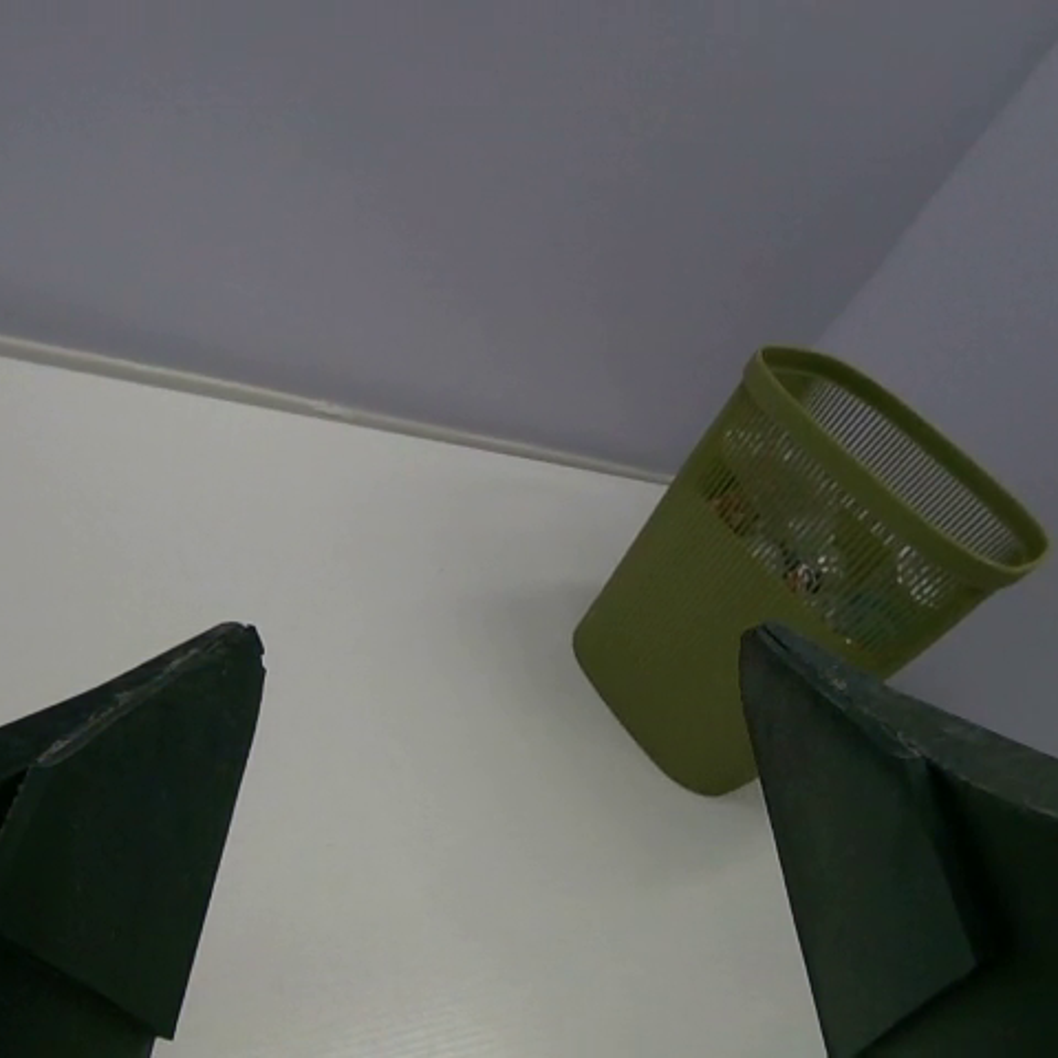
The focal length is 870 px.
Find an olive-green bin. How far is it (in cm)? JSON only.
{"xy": [821, 512], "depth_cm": 57.1}
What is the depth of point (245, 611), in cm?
60.1
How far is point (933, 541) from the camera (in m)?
0.533
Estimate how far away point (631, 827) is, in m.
0.640
